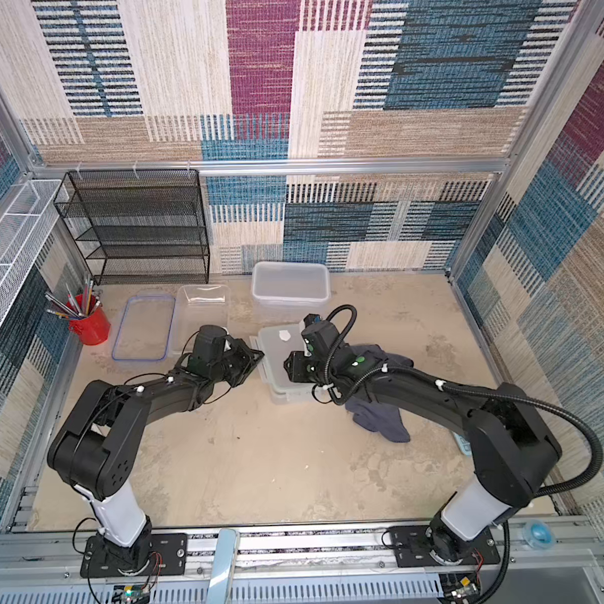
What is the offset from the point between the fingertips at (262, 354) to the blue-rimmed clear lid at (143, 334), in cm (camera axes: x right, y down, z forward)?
-34.6, -3.8, 17.9
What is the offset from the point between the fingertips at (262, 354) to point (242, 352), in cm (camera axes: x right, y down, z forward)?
-4.6, -1.6, -9.6
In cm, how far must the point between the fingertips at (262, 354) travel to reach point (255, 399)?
12.3
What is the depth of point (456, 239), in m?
1.166
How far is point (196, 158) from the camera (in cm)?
95.3
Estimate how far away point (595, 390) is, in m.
0.750
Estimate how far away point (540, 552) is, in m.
0.749
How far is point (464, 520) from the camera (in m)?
0.612
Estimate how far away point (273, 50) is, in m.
0.765
